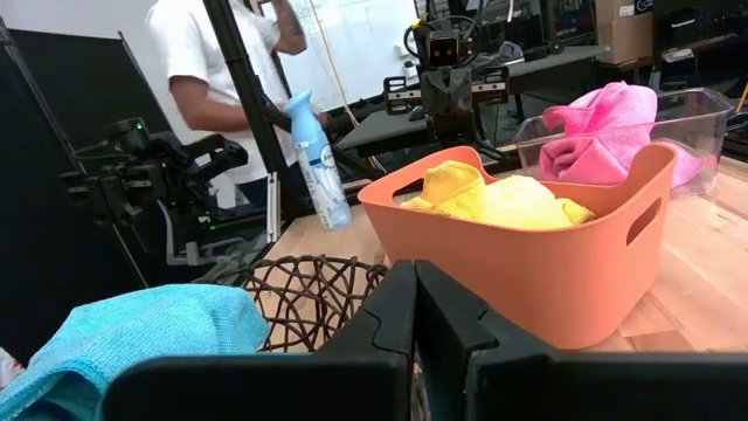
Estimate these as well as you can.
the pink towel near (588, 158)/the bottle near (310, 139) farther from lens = bottle
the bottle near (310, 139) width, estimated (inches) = 2.3
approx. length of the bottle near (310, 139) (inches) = 9.6
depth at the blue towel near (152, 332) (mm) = 191
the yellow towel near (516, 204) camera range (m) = 0.343
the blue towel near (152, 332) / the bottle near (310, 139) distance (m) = 0.492
